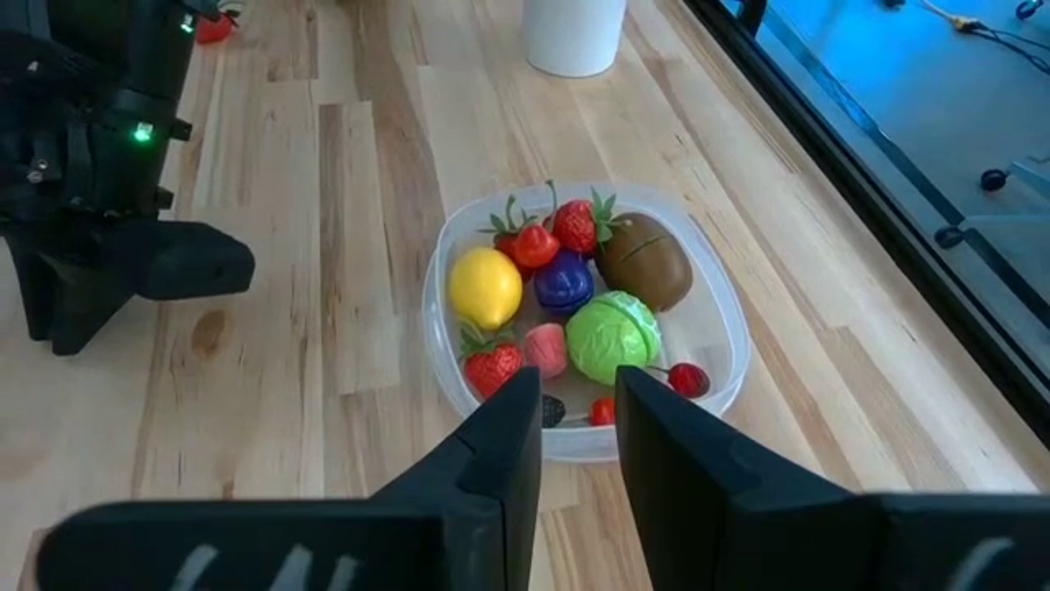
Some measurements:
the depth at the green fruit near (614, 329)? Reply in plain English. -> Depth: 288 millimeters.
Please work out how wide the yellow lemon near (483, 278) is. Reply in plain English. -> About 44 millimeters, judging by the image.
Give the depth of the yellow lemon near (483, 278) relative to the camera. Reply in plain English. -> Somewhere near 302 millimeters.
